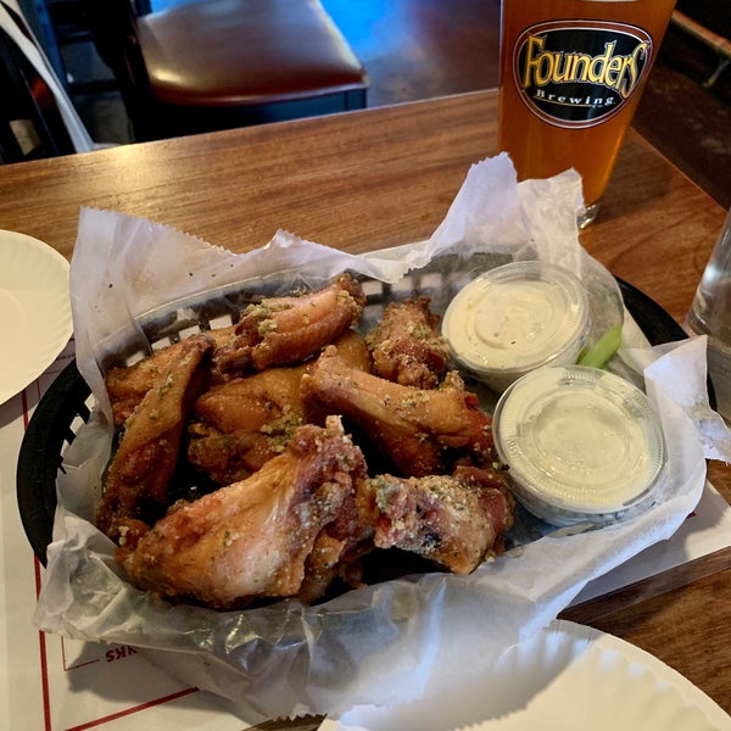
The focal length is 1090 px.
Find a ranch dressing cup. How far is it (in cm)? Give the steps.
Location: (579, 445)
Opposite edges: (500, 399), (654, 489)
Span in pixels = √((654 − 500)² + (489 − 399)²) = 178 px
Real span ≈ 6.7 cm
Depth = focal length × real span / span in pixels = 1090 × 6.7 / 178 = 41.0 cm
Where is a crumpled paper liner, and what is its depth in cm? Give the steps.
Location: (364, 618)
Opposite edges: (48, 550), (701, 399)
Span in pixels = √((701 − 48)² + (550 − 399)²) = 670 px
Real span ≈ 23.2 cm
Depth = focal length × real span / span in pixels = 1090 × 23.2 / 670 = 37.7 cm
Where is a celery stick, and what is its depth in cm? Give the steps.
Location: (602, 349)
Opposite edges: (579, 364), (620, 330)
Span in pixels = √((620 − 579)² + (364 − 330)²) = 53 px
Real span ≈ 2.2 cm
Depth = focal length × real span / span in pixels = 1090 × 2.2 / 53 = 45.2 cm
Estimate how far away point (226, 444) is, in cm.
42.1
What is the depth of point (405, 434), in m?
0.41
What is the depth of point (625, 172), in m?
0.60
